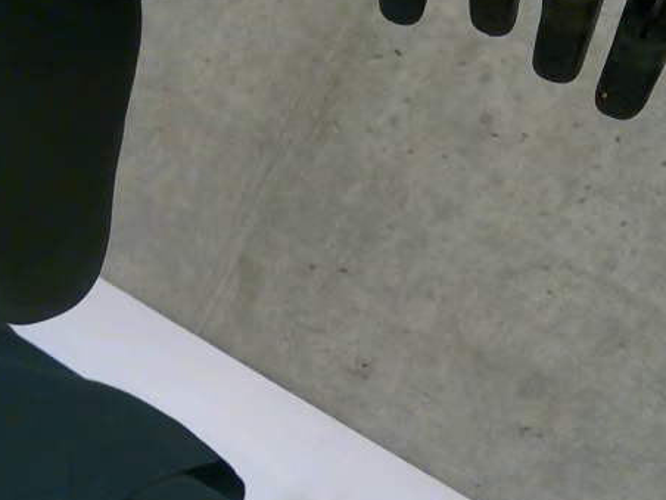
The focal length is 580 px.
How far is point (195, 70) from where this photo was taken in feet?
2.424

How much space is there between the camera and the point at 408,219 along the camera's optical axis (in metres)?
0.680

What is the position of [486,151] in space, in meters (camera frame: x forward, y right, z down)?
(0.648, 0.175, -0.112)

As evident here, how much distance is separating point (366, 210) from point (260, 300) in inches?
6.98

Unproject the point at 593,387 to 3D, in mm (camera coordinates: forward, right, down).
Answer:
(636, 295, 155)

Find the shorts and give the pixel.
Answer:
(61,488)

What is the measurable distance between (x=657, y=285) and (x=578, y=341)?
4.15 inches

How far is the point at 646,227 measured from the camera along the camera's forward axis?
23.90 inches

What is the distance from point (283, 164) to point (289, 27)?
16.4 cm

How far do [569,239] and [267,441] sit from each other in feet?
1.301

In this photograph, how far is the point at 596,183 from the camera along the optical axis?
0.618 m

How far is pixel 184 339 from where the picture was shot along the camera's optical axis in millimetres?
743

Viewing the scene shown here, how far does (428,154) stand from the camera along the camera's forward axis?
2.189 ft

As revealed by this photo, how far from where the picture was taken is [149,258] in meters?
0.779

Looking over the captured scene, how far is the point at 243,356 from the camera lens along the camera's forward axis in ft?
2.465
